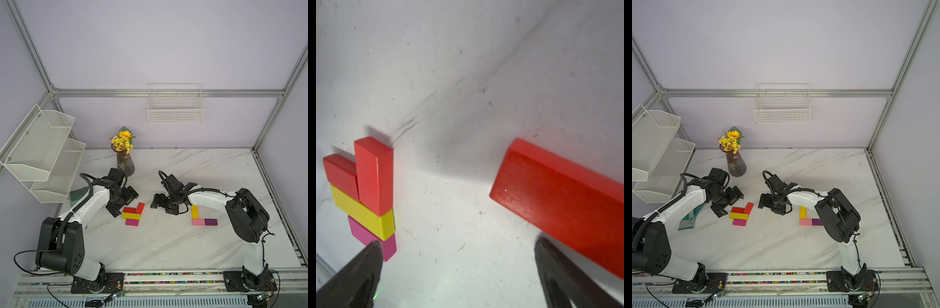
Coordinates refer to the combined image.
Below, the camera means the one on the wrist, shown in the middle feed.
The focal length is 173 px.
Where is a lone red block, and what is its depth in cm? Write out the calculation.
Position in the image: (588, 211)
Edges: (564, 244), (604, 176)
Size in the image = sqrt((604 - 564)^2 + (244 - 176)^2) = 79 px
Actual size ≈ 3.1 cm
Distance from the camera = focal length * actual size / size in the image = 173 * 3.1 / 79 = 6.8 cm
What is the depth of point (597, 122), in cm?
6.7
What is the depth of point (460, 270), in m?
0.141
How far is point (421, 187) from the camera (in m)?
0.135
